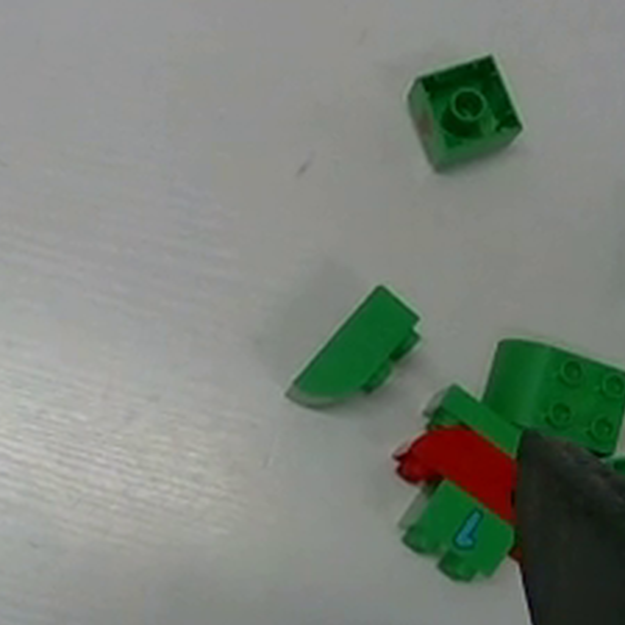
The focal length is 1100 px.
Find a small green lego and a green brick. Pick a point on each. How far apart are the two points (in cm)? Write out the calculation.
Small green lego: pixel (376, 334), depth ≈ 37.6 cm
Green brick: pixel (451, 526), depth ≈ 36.8 cm
Gap across the image ≈ 6.9 cm
Depth gap = 37.6 - 36.8 = 0.8 cm
Distance = √(gap across the image² + depth gap²) = √(6.9² + 0.8²) = 6.9 cm
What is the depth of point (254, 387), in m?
0.40
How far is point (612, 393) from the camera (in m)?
0.39
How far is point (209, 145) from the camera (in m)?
0.42
